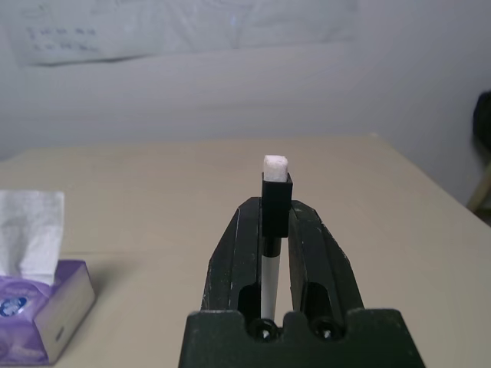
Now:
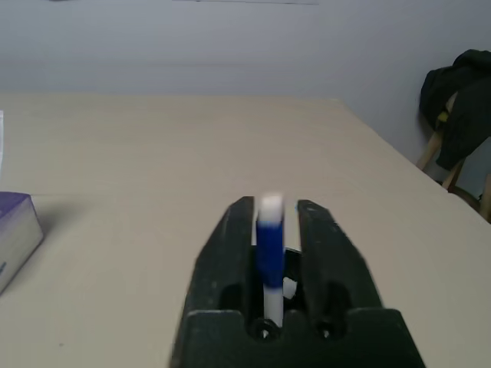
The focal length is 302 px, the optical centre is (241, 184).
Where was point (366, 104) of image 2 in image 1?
[411, 132]
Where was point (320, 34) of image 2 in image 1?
[356, 67]
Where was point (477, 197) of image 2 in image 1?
out of view
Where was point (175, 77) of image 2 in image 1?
[216, 120]
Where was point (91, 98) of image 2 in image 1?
[140, 148]
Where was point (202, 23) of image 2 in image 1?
[240, 68]
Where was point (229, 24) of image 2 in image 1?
[266, 67]
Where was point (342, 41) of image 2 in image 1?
[380, 72]
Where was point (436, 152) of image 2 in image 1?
out of view
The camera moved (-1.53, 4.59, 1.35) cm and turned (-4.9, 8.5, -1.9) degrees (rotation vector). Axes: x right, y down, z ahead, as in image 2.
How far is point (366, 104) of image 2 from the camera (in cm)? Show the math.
Match in image 1: (411, 132)
Lens distortion: small
With the camera's turn undone = (411, 132) rotated by (4.9, -8.5, 1.9) degrees = (360, 114)
Disparity in y = 114 − 104 = 10 px
Pixels from centre = 114 − 184 = -70 px
Depth = (focal length × move down − pixels from centre × move ahead) / disparity = (302 × 4.59 − (-70) × 1.35) / 10 = (1386.18 − (-94.5)) / 10 = 1480.68 / 10 = 148.1 cm
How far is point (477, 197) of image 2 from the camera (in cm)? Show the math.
Match in image 1: out of view, so can't triangulate
Depth ≈ 174.8 cm
